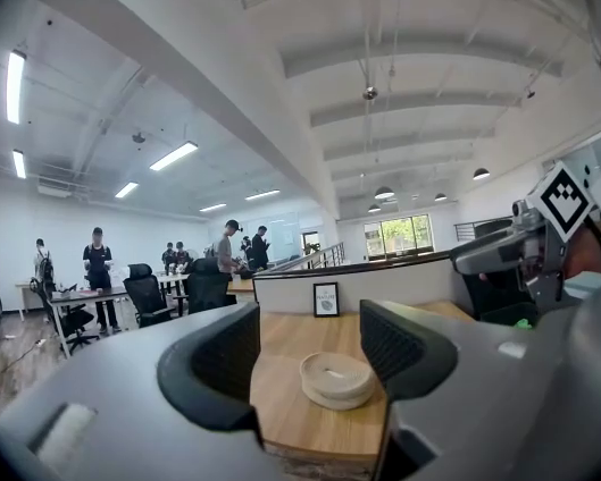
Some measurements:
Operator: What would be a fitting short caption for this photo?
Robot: Gripper over a desk in a busy office
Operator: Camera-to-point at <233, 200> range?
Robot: around 6.38 m
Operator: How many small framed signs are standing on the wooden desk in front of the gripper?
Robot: One
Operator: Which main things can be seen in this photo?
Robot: A wooden desk with a round pale object and a small framed sign, a gripper's dark jaws, office chairs, tables, people, ceiling lights and a window.
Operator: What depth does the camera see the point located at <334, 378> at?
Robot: around 0.42 m
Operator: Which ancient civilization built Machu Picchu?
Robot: The Inca
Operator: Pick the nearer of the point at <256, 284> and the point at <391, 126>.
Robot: the point at <256, 284>
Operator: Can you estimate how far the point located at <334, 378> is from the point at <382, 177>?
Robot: around 6.62 m
